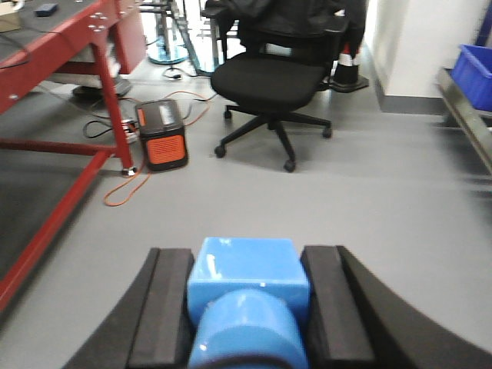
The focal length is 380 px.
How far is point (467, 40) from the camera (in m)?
1.966
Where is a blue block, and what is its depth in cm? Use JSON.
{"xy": [246, 296], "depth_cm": 9.1}
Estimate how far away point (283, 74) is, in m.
1.806
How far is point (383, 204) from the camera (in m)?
1.700
